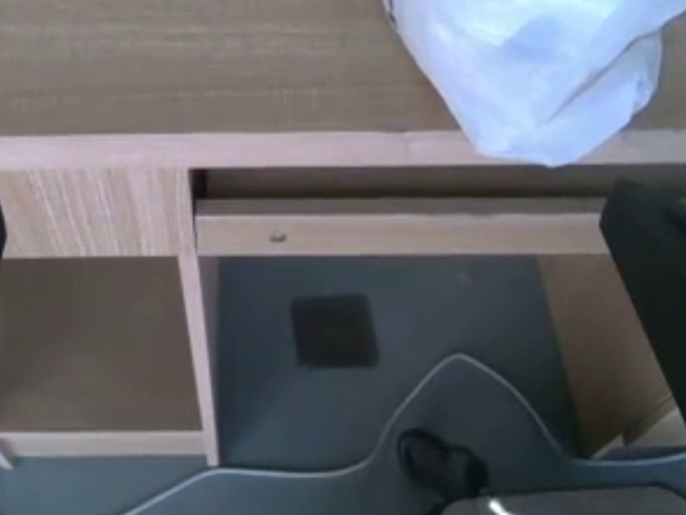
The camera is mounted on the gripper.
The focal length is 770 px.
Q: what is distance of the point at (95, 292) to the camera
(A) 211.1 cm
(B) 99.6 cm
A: B
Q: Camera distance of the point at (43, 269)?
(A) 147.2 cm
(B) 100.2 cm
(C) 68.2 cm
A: B
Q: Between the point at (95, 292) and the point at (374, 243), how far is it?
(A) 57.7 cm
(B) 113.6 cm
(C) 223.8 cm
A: A
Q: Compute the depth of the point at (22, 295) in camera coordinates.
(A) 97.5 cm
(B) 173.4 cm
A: A
